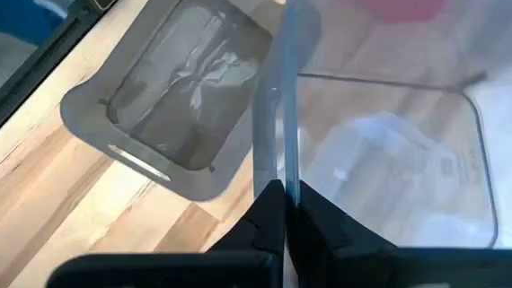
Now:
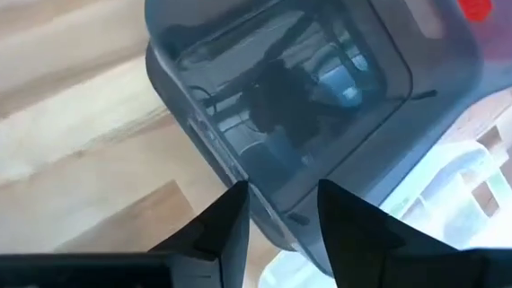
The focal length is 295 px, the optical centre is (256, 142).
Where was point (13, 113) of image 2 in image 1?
[80, 201]
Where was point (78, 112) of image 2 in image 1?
[116, 185]
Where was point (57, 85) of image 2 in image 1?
[96, 174]
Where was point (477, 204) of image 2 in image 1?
[431, 130]
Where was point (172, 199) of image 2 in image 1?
[196, 214]
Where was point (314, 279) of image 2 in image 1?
hidden
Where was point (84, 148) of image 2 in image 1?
[130, 204]
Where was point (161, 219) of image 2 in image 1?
[194, 228]
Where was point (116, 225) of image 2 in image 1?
[168, 242]
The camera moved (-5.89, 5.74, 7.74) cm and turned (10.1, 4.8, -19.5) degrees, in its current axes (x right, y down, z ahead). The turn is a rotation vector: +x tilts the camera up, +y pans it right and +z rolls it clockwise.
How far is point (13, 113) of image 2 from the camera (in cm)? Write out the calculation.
In image 1: (80, 201)
Lens distortion: small
With the camera's turn undone = (80, 201) rotated by (-10.1, -4.8, 19.5) degrees = (18, 188)
Disparity in y = 188 - 113 = 75 px
Pixels from centre = 188 - 142 = 46 px
Depth = (focal length × move down - pixels from centre × move ahead) / disparity = (295 × 5.74 - 46 × 7.74) / 75 = (1693.3 - 356.04) / 75 = 1337.26 / 75 = 17.8 cm
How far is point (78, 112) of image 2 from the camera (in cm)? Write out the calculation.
In image 1: (116, 185)
Lens distortion: small
With the camera's turn undone = (116, 185) rotated by (-10.1, -4.8, 19.5) degrees = (64, 184)
Disparity in y = 184 - 112 = 72 px
Pixels from centre = 184 - 142 = 42 px
Depth = (focal length × move down - pixels from centre × move ahead) / disparity = (295 × 5.74 - 42 × 7.74) / 72 = (1693.3 - 325.08) / 72 = 1368.22 / 72 = 19.0 cm
